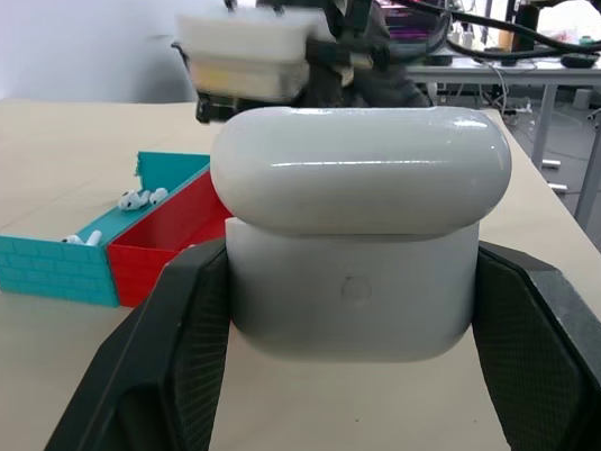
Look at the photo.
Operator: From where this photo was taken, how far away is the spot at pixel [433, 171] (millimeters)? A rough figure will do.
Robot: The camera is 71 millimeters from the spot at pixel [433, 171].
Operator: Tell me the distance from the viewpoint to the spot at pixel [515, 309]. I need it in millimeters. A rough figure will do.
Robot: It's 73 millimeters away.
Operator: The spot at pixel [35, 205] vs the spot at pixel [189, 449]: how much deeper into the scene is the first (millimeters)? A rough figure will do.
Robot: Roughly 313 millimeters.
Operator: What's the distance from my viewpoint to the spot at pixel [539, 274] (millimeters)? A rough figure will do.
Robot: Close to 73 millimeters.
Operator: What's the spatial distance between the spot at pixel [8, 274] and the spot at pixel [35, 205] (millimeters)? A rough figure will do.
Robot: That's roughly 151 millimeters.
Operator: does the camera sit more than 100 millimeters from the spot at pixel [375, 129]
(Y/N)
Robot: N
